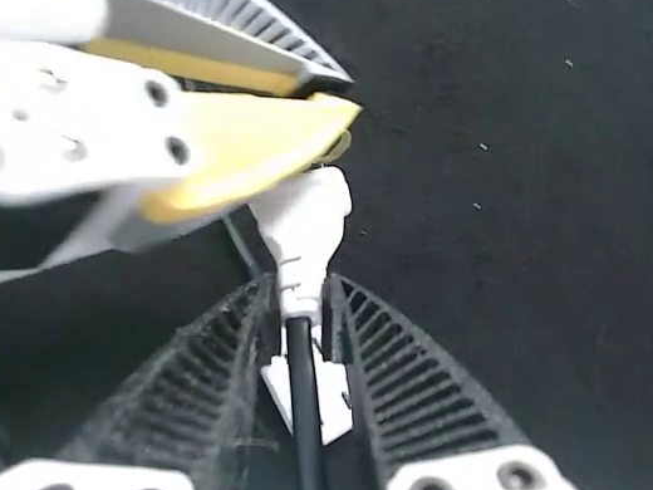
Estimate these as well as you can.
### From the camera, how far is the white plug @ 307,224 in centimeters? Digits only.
12.8

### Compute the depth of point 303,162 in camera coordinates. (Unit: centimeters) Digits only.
12.5

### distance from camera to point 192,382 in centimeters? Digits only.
9.4

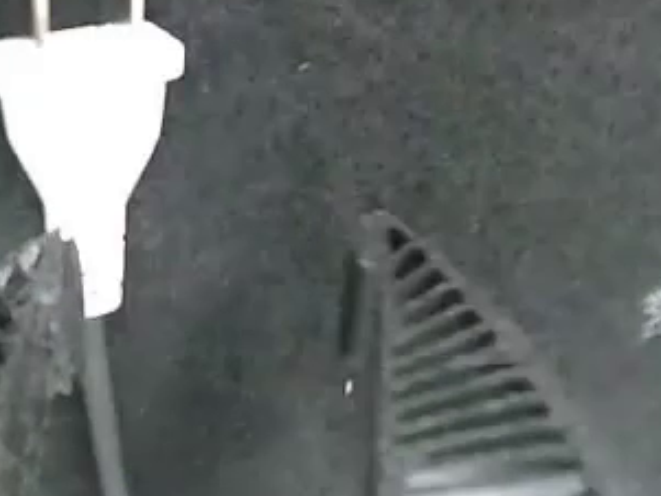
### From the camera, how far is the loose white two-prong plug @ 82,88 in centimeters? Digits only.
11.8

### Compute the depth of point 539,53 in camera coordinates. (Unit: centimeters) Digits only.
15.7

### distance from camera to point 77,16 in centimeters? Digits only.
12.3

